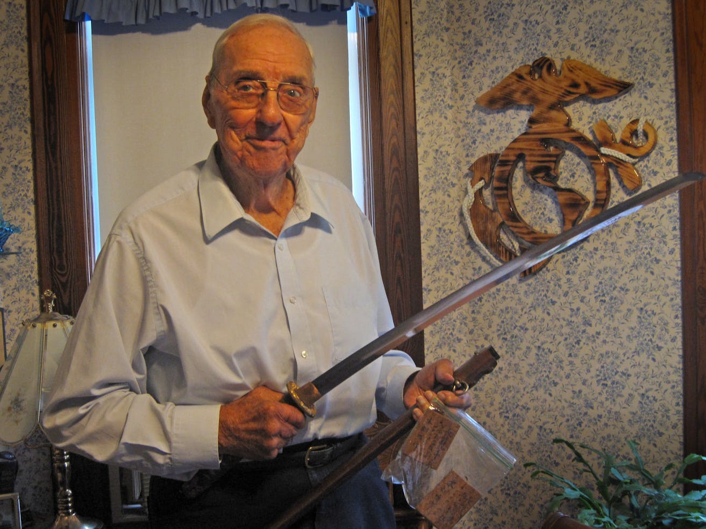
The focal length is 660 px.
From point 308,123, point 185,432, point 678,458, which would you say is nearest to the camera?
point 185,432

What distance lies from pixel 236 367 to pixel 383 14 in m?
1.85

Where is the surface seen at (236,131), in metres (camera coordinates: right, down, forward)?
(-0.22, -0.26, 1.27)

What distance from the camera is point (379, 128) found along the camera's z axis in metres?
2.61

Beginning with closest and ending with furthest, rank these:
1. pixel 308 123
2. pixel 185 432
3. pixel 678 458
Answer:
1. pixel 185 432
2. pixel 308 123
3. pixel 678 458

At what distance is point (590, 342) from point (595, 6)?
1248mm

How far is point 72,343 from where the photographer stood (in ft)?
3.88

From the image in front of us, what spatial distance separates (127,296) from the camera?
3.87 feet

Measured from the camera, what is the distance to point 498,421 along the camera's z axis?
8.71 ft

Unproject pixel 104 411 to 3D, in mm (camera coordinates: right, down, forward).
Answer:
(-430, 255, 1139)

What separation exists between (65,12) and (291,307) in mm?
1820

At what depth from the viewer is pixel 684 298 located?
2.36m

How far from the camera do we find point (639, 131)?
7.85 feet

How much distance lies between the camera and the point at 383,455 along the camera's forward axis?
5.35ft

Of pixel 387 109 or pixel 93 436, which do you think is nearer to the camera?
pixel 93 436

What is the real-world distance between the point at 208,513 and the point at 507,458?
564 mm

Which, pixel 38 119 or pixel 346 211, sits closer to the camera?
pixel 346 211

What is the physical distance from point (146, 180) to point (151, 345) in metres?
1.52

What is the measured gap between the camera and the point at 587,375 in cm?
250

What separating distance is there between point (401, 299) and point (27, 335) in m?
1.34

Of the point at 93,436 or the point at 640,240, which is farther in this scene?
the point at 640,240

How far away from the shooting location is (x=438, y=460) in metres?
1.13

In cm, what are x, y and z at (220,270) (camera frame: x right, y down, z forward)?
(-25, 1, 125)
